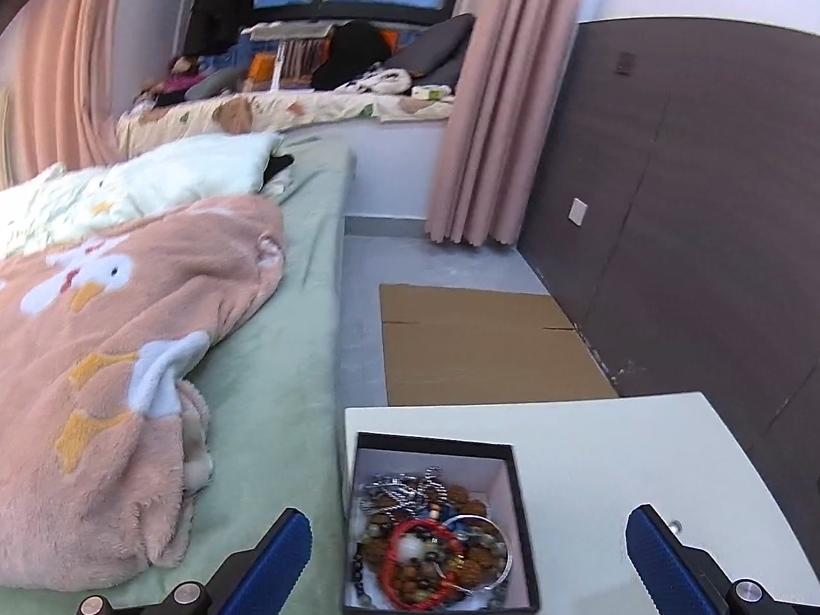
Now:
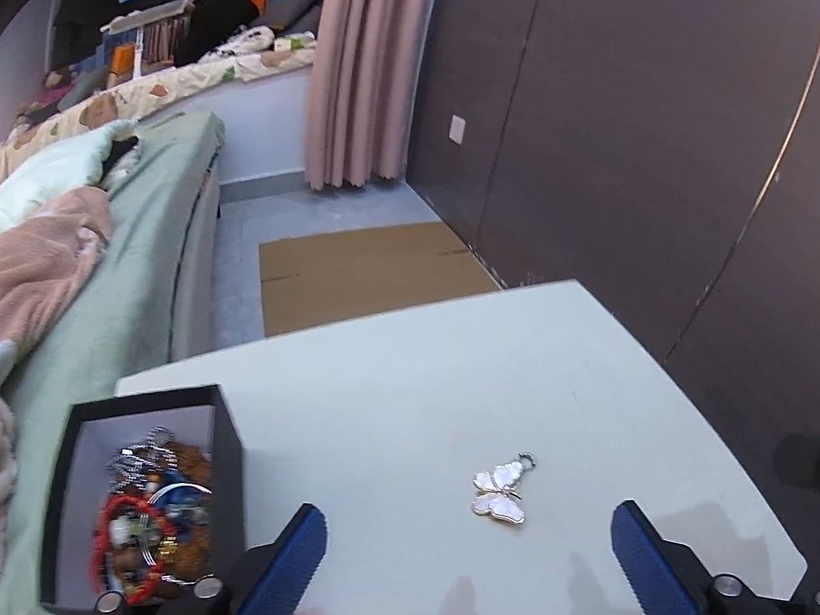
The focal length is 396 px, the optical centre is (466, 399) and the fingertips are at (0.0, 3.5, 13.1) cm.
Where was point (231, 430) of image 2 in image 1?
[516, 483]
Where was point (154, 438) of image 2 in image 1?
[430, 474]
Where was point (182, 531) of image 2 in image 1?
[466, 551]
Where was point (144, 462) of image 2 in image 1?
[415, 491]
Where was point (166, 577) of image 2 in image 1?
[458, 587]
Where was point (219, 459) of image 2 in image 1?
[518, 503]
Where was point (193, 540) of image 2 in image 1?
[474, 559]
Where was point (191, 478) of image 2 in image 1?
[467, 512]
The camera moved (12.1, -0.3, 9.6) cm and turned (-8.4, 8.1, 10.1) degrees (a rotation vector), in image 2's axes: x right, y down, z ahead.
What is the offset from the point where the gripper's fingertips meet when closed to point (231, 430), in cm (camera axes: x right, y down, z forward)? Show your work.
In image 1: (516, 483)
Lens distortion: too large to triangulate
Depth ≈ 19.0 cm
Right of the camera ≈ -13.0 cm
Down from the camera ≈ 1.7 cm
Offset = (right, down, depth) − fingertips = (-13.0, 1.7, 19.0) − (0.0, 3.5, 13.1) = (-13.0, -1.8, 5.9) cm
Is that point where the fingertips would close? no
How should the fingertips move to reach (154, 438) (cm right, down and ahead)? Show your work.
In image 1: (430, 474)
Lens distortion: too large to triangulate
Depth ≈ 17.7 cm
Right of the camera ≈ -18.3 cm
Down from the camera ≈ 2.3 cm
Offset = (right, down, depth) − fingertips = (-18.3, 2.3, 17.7) − (0.0, 3.5, 13.1) = (-18.3, -1.2, 4.6) cm
Is that point where the fingertips would close? no
